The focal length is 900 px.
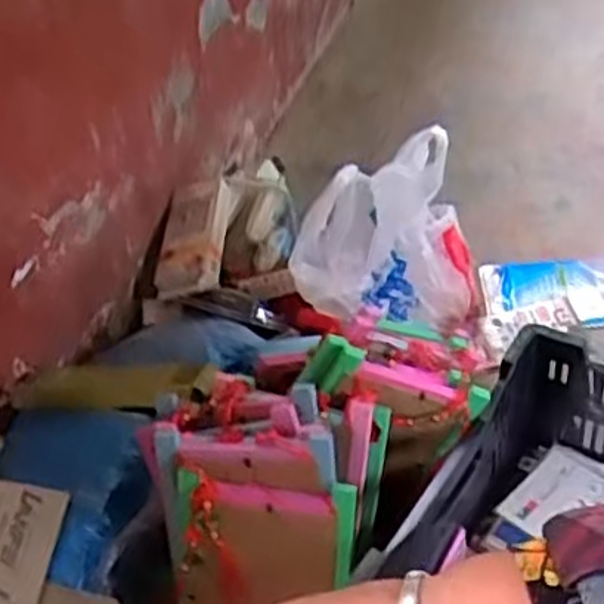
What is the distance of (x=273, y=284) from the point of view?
121.6cm

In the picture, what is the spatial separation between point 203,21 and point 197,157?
0.216 metres

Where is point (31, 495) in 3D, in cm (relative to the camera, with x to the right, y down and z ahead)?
(-25.5, 18.5, 87.1)

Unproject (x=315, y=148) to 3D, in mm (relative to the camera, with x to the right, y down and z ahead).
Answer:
(26, -277, 1655)

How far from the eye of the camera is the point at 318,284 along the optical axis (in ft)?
3.754

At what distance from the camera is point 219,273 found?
128.8cm

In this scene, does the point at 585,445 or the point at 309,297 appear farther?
the point at 309,297

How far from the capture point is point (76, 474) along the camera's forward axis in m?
0.896

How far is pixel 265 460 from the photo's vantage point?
785mm

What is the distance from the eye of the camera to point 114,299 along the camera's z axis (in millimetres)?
1254

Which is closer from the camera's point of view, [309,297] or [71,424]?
[71,424]

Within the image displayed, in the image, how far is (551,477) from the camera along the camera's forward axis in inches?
37.05

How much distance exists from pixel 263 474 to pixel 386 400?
0.467ft

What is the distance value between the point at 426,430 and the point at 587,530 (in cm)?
56.7

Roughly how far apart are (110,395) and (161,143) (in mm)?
524

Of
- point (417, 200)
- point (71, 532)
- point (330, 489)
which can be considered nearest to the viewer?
point (330, 489)

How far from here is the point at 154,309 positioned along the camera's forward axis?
125.7 centimetres

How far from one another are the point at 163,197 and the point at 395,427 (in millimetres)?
676

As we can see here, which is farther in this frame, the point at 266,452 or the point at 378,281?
the point at 378,281

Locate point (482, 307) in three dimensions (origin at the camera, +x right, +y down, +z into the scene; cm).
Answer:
(26.0, 0.9, 128.0)

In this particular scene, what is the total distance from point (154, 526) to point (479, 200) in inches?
32.44

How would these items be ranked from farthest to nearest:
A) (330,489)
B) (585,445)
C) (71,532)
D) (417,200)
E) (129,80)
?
1. (129,80)
2. (417,200)
3. (585,445)
4. (71,532)
5. (330,489)

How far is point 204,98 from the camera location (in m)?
1.550
